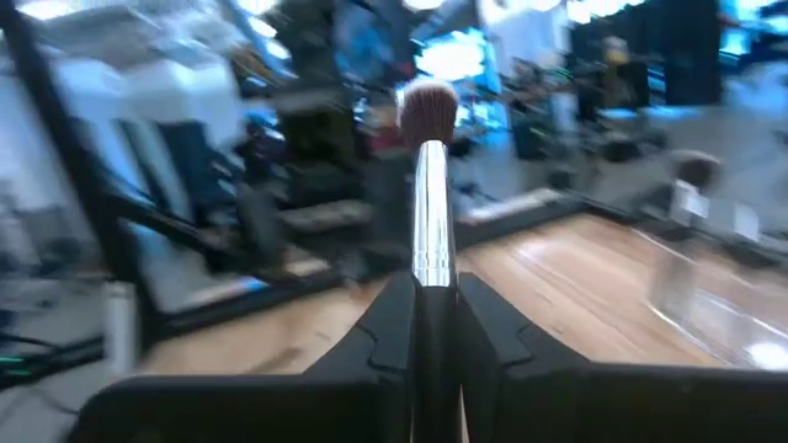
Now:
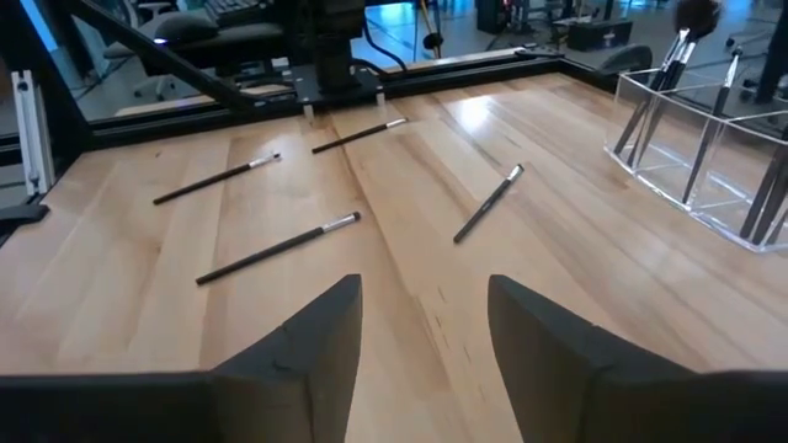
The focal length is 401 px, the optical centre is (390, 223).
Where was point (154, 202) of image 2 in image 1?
hidden
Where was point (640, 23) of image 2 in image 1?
[676, 131]
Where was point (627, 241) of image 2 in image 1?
hidden
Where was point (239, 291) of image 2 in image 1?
out of view
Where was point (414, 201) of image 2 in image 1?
hidden
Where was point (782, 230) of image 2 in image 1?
out of view
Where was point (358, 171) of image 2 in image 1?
hidden
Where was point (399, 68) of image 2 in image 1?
hidden
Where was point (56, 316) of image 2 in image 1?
out of view
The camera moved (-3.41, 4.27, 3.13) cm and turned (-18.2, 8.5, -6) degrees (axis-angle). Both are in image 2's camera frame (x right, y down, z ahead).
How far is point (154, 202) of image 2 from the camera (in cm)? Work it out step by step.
In image 1: hidden, so can't triangulate
Estimated depth ≈ 40.2 cm
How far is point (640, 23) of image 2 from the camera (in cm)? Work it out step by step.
In image 1: (676, 131)
Lens distortion: small
With the camera's turn undone = (676, 131) rotated by (18.2, -8.5, 6) degrees = (635, 28)
Parallax in x = 635 − 640 = -5 px, too small to triangulate
Estimated depth ≈ 383.9 cm
